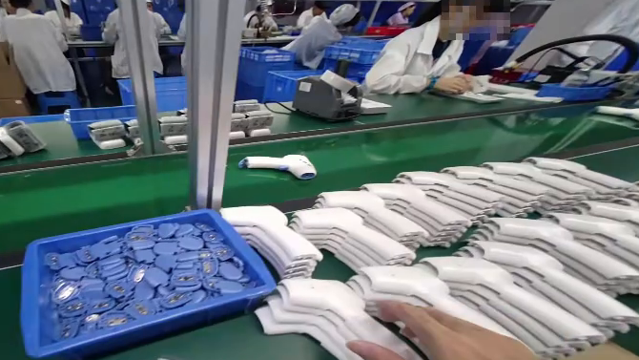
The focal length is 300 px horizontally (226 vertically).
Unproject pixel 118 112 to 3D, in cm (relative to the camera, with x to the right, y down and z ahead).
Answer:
(-55.8, -27.9, 77.4)

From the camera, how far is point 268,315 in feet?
1.027

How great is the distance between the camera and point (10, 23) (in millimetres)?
2097

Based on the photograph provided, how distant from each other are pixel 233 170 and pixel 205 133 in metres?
0.373

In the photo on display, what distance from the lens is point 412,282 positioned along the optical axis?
14.51 inches

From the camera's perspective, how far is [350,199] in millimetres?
516

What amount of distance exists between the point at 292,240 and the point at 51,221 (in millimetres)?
585

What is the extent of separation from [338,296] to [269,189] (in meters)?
0.400

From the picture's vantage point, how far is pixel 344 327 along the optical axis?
309mm

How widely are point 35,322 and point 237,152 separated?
903mm

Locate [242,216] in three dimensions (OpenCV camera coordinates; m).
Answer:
(-0.104, 0.066, 0.421)

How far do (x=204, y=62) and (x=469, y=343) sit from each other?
355mm

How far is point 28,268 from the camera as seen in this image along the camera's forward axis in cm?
21.9

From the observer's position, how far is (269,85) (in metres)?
2.562

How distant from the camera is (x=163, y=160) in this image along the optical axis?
682mm

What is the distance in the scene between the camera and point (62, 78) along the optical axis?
8.160 feet

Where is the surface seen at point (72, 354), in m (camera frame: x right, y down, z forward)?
(-0.236, 0.234, 0.206)
